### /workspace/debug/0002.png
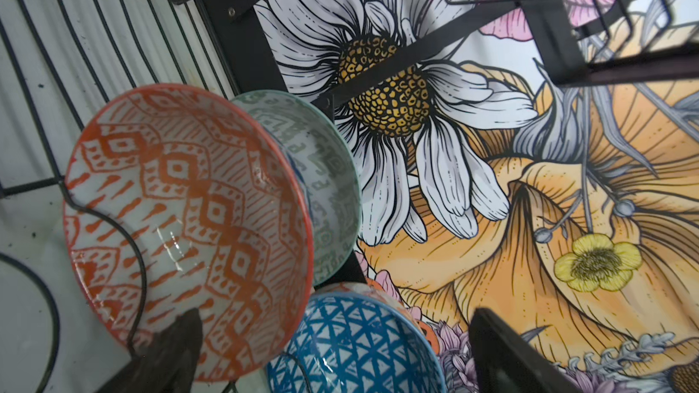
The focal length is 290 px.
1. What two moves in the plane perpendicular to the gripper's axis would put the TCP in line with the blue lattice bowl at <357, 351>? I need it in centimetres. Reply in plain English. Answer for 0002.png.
Needs 1.9 centimeters right and 14.5 centimeters down to point at the blue lattice bowl at <357, 351>.
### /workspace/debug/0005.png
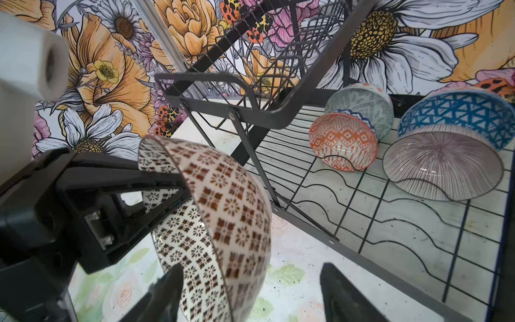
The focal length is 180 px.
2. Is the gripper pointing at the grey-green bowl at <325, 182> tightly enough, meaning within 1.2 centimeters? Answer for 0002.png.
No.
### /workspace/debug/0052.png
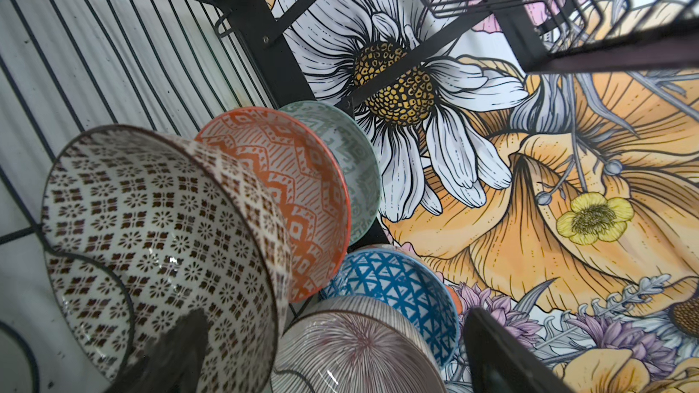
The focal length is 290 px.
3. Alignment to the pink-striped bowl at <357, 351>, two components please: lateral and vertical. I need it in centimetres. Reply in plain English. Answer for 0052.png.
I'd say 1.8 centimeters right and 13.8 centimeters down.
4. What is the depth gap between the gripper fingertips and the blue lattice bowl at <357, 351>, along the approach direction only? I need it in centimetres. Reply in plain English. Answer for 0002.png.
8.1 centimeters more.
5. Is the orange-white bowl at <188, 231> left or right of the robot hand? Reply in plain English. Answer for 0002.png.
Left, no doubt.
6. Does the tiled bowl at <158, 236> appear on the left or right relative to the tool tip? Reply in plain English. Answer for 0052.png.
Easy: left.
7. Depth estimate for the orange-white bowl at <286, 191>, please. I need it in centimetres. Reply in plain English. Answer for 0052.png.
It's roughly 22.2 centimeters from the lens.
